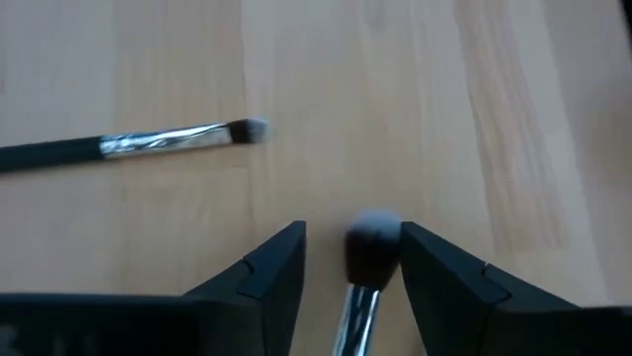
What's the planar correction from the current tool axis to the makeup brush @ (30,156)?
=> 10.5 centimeters to the left / 2.8 centimeters up
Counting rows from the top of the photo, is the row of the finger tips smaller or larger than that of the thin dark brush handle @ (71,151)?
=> larger
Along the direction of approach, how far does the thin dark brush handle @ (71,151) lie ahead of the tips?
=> approximately 0.6 centimeters
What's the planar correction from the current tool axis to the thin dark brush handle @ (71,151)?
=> 9.3 centimeters to the left / 2.9 centimeters up
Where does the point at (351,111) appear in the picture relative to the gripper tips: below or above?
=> above
